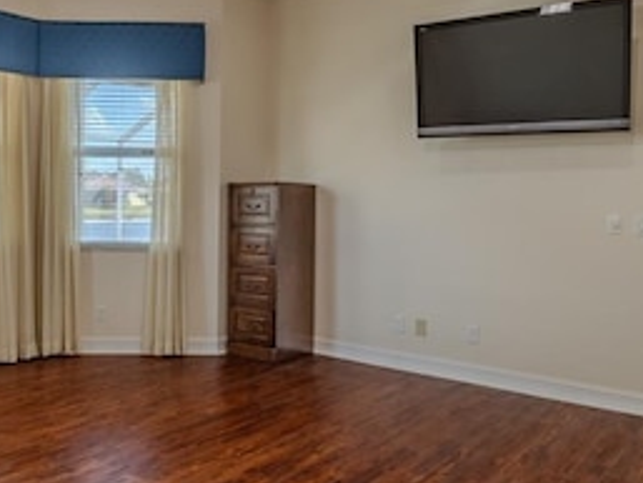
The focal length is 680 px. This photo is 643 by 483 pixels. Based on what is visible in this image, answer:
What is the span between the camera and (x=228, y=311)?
5.47 m

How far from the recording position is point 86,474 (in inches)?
118

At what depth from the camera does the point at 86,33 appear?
4936 millimetres

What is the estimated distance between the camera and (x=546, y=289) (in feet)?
15.9

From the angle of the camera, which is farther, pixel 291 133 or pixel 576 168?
pixel 291 133

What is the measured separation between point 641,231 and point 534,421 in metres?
1.31

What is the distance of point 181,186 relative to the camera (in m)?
5.22

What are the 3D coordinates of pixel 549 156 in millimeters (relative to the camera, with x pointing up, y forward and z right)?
(563, 4807, 1402)

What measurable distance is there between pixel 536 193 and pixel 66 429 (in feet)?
10.9

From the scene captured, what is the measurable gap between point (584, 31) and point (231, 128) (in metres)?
2.50

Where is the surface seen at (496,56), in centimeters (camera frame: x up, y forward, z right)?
(122, 476, 108)

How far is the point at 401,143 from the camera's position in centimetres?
535

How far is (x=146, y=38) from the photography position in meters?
5.04

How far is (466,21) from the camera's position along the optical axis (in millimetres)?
4827

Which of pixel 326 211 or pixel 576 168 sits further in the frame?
pixel 326 211

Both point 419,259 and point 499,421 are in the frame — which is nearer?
point 499,421

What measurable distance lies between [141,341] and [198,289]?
24.5 inches

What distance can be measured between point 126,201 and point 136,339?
111 cm

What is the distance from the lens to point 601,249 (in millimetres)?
4671

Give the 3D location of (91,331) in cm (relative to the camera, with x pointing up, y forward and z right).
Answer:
(-72, 519, -186)

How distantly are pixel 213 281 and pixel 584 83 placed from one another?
289cm
